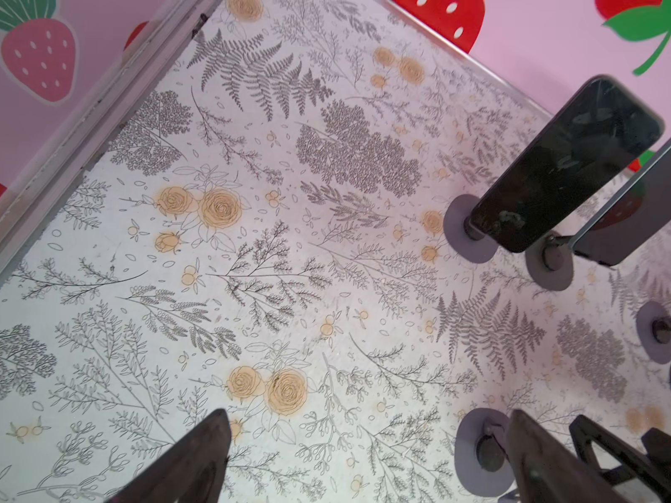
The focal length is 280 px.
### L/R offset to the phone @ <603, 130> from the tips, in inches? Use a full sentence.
The horizontal offset in the image from the tool tip to the phone @ <603, 130> is 7.5 in to the right.

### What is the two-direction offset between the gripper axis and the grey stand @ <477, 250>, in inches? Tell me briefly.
You'd move 5.6 in to the right and 2.4 in down.

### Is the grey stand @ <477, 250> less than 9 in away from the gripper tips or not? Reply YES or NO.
NO

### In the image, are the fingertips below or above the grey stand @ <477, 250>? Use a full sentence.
In the image, the fingertips are below the grey stand @ <477, 250>.

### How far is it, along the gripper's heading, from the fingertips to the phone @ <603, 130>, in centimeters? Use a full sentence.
Looking down the gripper's axis, the fingertips are behind the phone @ <603, 130> by 18.5 cm.

